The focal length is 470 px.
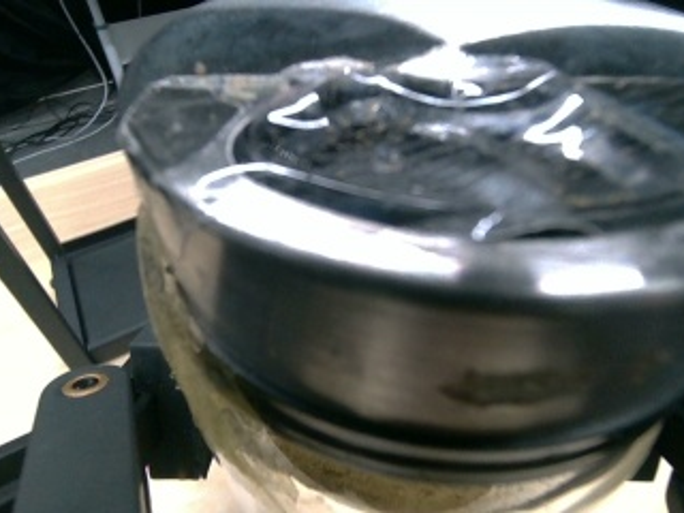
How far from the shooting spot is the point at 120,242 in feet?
1.022

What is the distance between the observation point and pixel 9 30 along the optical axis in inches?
68.11

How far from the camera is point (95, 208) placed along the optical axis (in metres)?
0.376

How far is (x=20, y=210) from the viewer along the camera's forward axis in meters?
0.259

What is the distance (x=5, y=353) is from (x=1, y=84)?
204.9 centimetres

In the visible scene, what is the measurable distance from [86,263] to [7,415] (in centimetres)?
9.7

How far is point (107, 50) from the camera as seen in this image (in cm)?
167.5

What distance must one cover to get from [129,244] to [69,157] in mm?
1679

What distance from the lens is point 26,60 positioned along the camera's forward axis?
1808 mm

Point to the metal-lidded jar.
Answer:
(445,278)

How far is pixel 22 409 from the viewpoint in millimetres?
244

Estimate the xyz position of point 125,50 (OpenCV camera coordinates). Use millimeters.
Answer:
(-807, -767, 1720)

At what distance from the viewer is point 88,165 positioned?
43.1cm

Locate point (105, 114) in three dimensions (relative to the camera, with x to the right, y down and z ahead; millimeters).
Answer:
(-983, -591, 1926)
